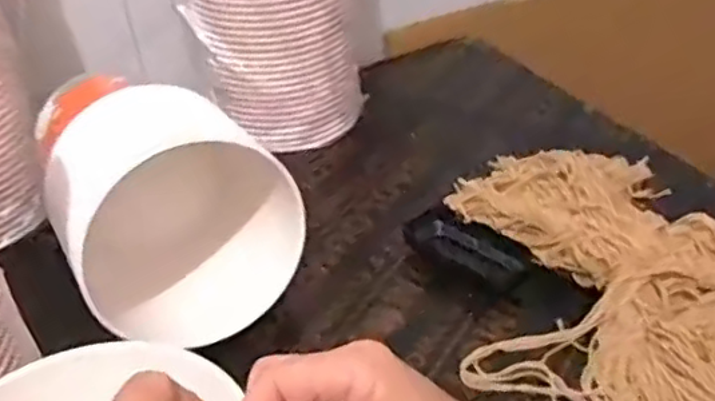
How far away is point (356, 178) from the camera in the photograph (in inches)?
30.98

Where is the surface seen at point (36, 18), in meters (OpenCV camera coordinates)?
(-0.320, -0.182, 0.770)

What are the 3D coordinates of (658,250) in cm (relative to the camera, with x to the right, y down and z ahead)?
(22.6, 3.8, 57.3)

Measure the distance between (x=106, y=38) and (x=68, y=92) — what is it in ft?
0.631

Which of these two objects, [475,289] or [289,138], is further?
[289,138]

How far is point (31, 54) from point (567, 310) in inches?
22.00

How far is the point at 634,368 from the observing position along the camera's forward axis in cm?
51.9

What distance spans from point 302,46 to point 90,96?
0.674 feet

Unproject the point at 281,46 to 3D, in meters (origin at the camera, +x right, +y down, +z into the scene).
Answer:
(-0.074, -0.150, 0.747)

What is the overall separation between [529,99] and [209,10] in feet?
1.184

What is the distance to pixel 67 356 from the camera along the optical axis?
393 mm

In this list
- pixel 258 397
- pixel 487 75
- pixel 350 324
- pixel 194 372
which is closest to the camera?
pixel 258 397

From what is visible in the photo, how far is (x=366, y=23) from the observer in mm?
969

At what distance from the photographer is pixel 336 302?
24.81 inches

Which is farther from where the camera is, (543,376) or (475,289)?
(475,289)

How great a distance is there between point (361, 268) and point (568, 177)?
19.6cm

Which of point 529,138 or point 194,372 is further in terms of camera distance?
point 529,138

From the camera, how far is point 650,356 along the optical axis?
20.53 inches

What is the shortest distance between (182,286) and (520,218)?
0.905ft

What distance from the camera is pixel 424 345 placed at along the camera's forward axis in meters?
0.570

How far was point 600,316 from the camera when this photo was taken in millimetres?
564

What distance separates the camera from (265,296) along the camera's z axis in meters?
0.584

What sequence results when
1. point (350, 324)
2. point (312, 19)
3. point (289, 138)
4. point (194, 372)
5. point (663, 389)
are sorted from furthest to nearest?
point (289, 138)
point (312, 19)
point (350, 324)
point (663, 389)
point (194, 372)
